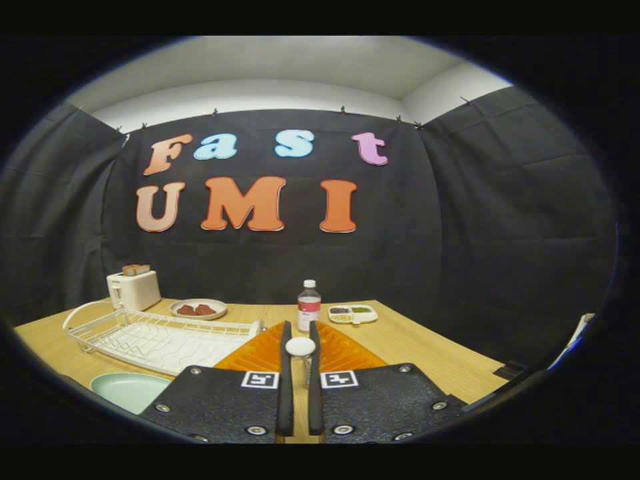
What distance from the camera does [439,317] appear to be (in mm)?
881

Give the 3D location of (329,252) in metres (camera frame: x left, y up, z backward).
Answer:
(-0.037, -0.057, -0.885)

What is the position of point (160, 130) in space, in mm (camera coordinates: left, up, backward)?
(853, 726, -818)

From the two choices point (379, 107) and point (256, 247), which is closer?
point (256, 247)

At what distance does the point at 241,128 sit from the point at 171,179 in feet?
1.45

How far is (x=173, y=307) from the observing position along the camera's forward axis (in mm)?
583

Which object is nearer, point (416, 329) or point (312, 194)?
point (416, 329)

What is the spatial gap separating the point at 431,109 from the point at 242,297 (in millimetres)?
1686

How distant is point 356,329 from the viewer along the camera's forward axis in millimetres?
592

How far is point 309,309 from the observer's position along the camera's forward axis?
0.53 metres

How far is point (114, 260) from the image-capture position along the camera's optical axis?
0.72m

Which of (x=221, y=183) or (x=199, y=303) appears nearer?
(x=199, y=303)

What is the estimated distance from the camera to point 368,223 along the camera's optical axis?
0.92 m

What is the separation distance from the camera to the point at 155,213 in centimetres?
78.9

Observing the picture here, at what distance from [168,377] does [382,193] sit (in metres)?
1.03

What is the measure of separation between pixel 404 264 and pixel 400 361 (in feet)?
1.94

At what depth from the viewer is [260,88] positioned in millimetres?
1092
